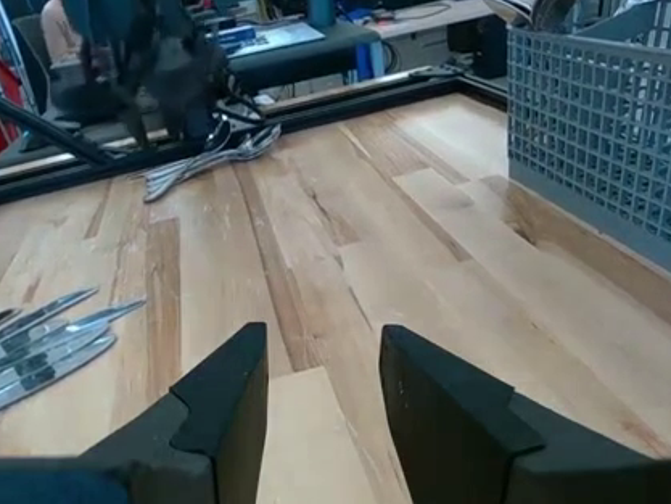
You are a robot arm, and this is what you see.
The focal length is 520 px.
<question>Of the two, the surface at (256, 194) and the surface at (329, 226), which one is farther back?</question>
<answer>surface at (256, 194)</answer>
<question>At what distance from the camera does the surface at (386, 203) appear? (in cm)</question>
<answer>49.4</answer>
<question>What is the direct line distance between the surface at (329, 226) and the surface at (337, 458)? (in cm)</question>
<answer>24.9</answer>
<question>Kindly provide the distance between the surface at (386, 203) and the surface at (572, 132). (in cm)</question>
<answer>16.0</answer>
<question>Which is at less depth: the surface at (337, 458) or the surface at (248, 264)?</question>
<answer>surface at (337, 458)</answer>
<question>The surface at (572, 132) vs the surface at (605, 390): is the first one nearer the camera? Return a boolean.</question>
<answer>false</answer>
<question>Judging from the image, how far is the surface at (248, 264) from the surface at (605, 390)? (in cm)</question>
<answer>26.6</answer>
